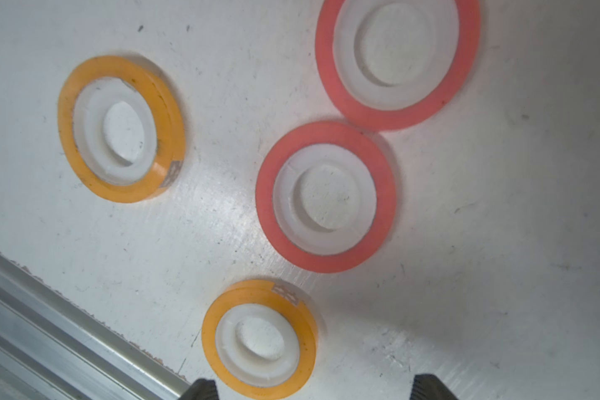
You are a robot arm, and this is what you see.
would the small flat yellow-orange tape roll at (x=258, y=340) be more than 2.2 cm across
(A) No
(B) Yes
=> B
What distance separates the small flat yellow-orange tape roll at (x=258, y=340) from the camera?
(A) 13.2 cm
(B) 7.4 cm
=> A
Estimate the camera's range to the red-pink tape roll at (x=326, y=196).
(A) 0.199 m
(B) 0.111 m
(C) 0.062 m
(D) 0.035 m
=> B
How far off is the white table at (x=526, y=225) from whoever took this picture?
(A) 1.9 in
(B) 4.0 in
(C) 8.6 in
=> B
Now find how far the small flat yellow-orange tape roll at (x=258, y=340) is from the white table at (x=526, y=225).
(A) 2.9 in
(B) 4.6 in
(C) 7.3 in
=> B
